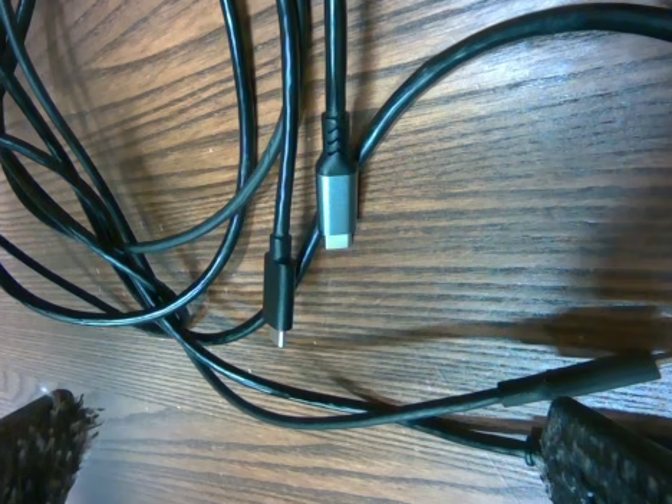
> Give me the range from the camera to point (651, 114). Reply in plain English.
It's about 3.7 in away.
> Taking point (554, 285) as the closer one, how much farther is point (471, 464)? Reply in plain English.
It's 1.4 in farther away.
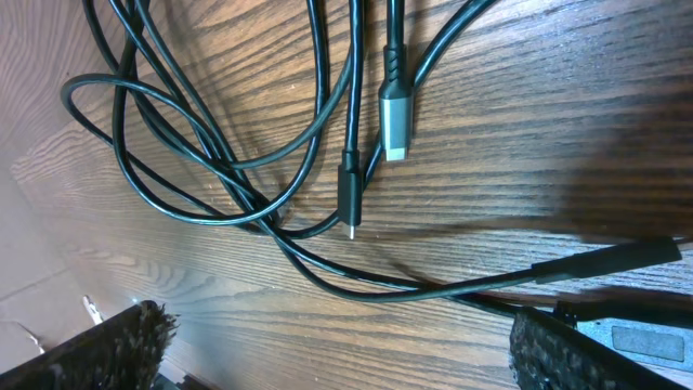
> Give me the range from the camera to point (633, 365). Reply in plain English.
It's about 2.5 in away.
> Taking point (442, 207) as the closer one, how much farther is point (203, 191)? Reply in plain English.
It's 4.2 in farther away.
